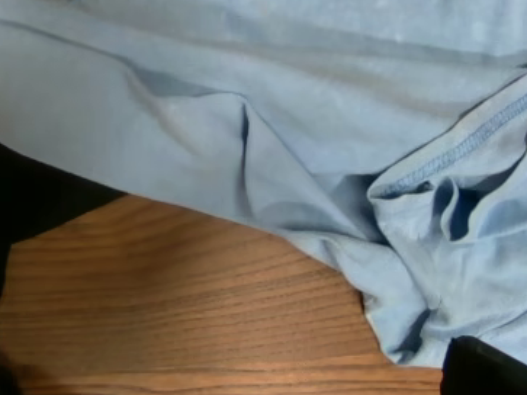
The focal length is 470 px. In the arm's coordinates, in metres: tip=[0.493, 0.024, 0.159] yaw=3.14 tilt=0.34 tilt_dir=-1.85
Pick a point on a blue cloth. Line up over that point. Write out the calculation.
Blue cloth: pixel (315, 96)
Where the gripper would land: (192, 211)
Gap right in the picture: about 0.064 m
Gap up in the picture: about 0.061 m
Picture right, in the arm's axes = (cos(yaw), sin(yaw)) = (cos(3.14), sin(3.14)) = (-1.000, 0.002)
Picture up, in the arm's axes = (-sin(yaw), cos(yaw)) = (-0.002, -1.000)
Move = gap right * picture right + gap up * picture up = 0.064 * (-1.000, 0.002) + 0.061 * (-0.002, -1.000) = (-0.064, -0.061) m
Target = tip + move = (0.493, 0.024) + (-0.064, -0.061) = (0.429, -0.037) m
Length of the move = sqrt((-0.064)^2 + (-0.061)^2) = 0.088 m
Lined up before the move (within 0.02 m)? 0.088 >= 0.02, so no
